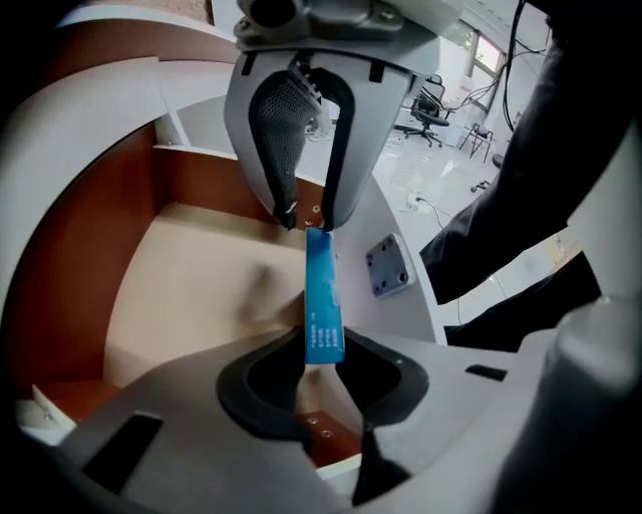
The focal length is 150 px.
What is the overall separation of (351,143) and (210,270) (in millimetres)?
169

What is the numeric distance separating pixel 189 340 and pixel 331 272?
0.146 metres

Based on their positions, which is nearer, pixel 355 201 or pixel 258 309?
pixel 355 201

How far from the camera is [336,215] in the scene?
0.258ft

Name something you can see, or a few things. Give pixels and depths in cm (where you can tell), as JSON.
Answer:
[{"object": "metal screw plate", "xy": [388, 266]}, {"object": "small flat blue box", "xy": [323, 301], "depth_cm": 8.7}, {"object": "beige drawer floor", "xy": [201, 271], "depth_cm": 13.8}]

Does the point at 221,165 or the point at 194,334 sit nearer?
the point at 194,334

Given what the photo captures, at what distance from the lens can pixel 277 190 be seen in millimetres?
77

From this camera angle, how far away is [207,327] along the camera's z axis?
0.119 metres

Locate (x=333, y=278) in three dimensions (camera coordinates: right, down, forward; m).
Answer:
(0.010, 0.013, 0.094)

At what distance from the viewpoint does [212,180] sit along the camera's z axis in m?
0.147

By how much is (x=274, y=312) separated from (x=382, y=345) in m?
0.117

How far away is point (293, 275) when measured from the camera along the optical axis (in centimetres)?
18.2

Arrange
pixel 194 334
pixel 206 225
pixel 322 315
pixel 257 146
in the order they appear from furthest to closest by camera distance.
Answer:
pixel 206 225, pixel 194 334, pixel 322 315, pixel 257 146

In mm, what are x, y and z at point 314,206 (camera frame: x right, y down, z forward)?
(-4, -71, 201)

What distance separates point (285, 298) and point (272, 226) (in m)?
0.101

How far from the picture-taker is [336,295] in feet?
0.295

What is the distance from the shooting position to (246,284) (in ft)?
0.504

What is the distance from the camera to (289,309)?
16.0 centimetres
